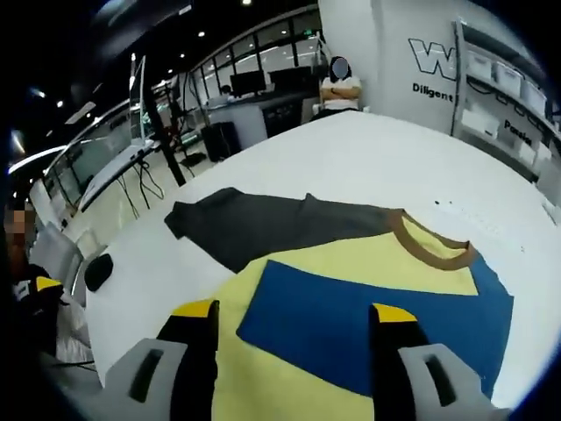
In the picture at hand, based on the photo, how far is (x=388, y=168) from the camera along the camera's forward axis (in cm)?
32.5

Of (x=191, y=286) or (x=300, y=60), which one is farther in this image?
(x=300, y=60)

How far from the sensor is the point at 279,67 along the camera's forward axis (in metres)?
2.75

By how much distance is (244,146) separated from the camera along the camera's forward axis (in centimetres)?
214.9

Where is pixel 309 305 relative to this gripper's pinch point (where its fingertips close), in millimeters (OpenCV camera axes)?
(7, 24, 29)

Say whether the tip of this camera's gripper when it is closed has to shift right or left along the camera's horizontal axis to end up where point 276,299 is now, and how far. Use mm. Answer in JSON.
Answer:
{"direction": "left", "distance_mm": 24}

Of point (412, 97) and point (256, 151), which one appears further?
point (412, 97)

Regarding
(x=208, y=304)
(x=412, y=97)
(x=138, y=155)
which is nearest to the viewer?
(x=208, y=304)

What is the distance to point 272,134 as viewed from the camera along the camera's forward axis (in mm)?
1875

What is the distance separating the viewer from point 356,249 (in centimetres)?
19.8

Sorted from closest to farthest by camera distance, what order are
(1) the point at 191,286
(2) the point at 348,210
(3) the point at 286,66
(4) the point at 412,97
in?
(1) the point at 191,286
(2) the point at 348,210
(4) the point at 412,97
(3) the point at 286,66

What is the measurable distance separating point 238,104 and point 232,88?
445 mm

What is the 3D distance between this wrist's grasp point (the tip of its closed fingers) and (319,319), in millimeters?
41

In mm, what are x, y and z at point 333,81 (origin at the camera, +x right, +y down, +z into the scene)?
(461, -1456, 1510)

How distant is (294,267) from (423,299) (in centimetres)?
14.4

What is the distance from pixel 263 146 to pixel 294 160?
159 mm

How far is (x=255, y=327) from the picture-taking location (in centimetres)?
14.7

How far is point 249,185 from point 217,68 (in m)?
5.60

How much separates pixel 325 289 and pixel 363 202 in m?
0.15

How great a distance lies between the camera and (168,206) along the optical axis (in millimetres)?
335

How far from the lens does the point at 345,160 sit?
0.37m

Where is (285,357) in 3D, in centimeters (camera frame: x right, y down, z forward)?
(-0.4, 11.6, 12.4)

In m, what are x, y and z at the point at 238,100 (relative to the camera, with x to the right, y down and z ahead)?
(-0.701, -1.640, 2.098)

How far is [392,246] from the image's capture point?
19.2 centimetres

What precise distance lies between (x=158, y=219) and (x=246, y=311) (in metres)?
0.28

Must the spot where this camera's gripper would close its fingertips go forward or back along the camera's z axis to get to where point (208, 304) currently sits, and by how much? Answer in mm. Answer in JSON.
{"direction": "back", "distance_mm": 36}

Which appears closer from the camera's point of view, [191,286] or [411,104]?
[191,286]
